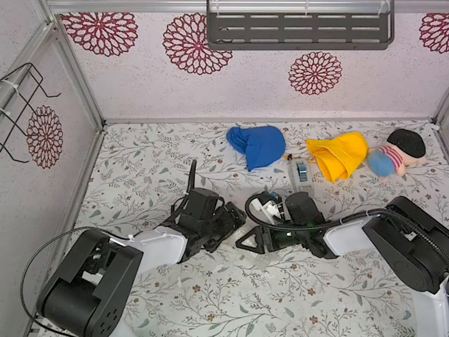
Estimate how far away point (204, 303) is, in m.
0.857
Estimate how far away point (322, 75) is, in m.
1.155
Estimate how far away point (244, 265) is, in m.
0.917
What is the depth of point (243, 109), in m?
1.258
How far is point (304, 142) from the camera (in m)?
1.179
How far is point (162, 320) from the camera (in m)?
0.829
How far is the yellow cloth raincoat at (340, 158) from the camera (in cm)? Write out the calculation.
Real size: about 14.4 cm
Edge pixels: (336, 135), (343, 180)
Size in pixels = sqrt((343 - 336)^2 + (180 - 135)^2) = 46 px
Focal length: about 360 px
Depth = focal length * real size / size in pixels = 360 * 14.4 / 46 = 112.7 cm
